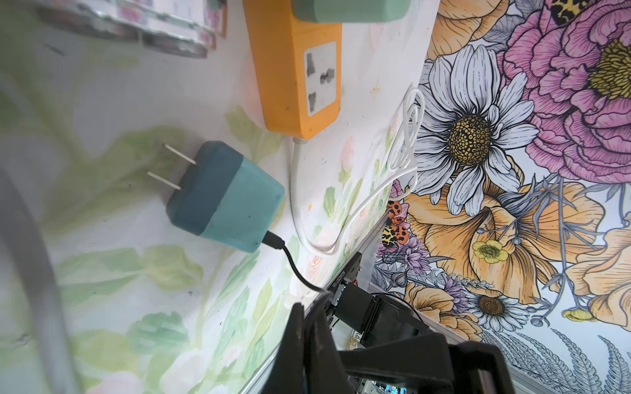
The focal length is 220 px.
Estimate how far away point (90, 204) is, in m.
0.086
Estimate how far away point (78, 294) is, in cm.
9.2
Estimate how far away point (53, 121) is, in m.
0.073
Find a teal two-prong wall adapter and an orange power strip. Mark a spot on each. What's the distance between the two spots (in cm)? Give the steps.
Teal two-prong wall adapter: pixel (225, 197), depth ≈ 11.3 cm
Orange power strip: pixel (293, 68), depth ≈ 11.3 cm
Difference across the image ≈ 7.1 cm
Depth difference = 11.3 − 11.3 = 0.0 cm
Total distance = √(difference across the image² + depth difference²) = √(7.1² + 0.0²) = 7.1 cm
